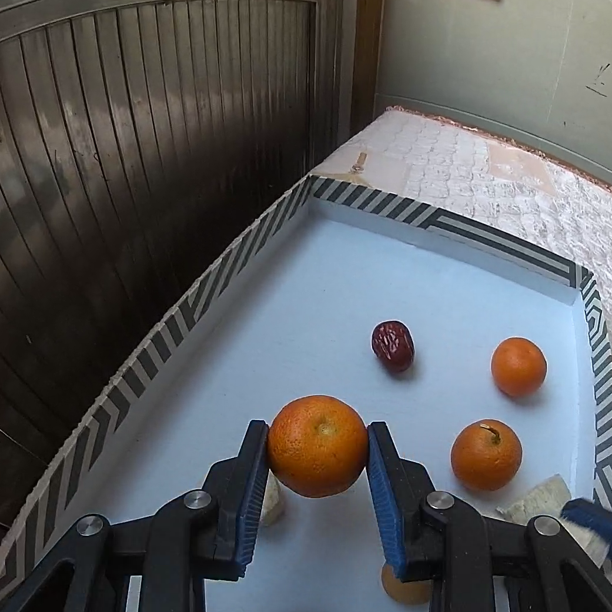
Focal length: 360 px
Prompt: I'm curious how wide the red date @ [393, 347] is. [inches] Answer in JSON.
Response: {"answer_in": 0.8}

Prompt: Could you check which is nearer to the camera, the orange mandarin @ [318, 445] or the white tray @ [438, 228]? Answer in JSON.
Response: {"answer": "orange mandarin"}

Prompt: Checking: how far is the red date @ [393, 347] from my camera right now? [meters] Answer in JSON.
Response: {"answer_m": 0.177}

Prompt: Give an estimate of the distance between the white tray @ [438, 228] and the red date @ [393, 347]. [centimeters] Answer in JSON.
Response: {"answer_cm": 11.4}

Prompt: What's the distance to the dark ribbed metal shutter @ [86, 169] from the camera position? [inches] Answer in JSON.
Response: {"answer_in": 8.3}

